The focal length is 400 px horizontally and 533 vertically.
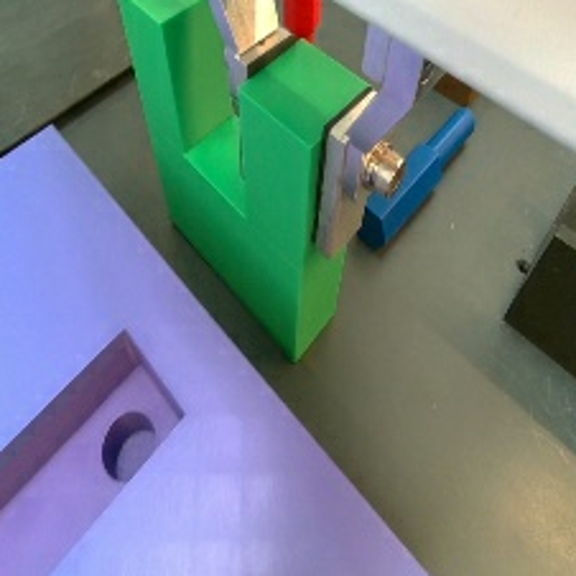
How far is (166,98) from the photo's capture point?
0.544ft

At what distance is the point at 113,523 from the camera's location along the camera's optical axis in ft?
0.357

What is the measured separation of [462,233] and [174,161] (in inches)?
6.31

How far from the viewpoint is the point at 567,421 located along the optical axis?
18.1 cm

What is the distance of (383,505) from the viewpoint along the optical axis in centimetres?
16.4

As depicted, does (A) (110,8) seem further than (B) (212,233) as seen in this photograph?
Yes

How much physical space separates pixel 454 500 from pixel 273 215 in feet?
0.373

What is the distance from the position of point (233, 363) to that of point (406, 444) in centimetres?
8.8

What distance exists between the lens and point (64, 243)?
0.499 ft

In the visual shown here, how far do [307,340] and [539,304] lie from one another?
0.349ft

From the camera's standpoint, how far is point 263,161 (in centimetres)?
13.5

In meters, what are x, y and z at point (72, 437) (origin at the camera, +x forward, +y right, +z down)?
(0.140, -0.077, 0.040)

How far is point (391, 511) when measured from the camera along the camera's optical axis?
6.42 inches

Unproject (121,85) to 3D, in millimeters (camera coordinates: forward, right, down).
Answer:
(289, -124, -113)

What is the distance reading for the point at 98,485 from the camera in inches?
5.25

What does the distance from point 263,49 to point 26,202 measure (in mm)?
111

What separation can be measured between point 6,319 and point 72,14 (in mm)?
201

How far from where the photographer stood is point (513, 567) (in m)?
0.155

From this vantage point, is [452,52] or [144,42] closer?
[452,52]

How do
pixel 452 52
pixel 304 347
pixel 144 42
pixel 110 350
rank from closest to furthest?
pixel 452 52 < pixel 110 350 < pixel 144 42 < pixel 304 347

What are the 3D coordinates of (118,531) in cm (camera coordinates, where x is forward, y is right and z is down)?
(10.8, -4.6, 5.0)

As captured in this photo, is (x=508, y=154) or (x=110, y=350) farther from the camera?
(x=508, y=154)

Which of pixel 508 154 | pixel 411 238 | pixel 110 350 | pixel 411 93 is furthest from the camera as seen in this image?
pixel 508 154
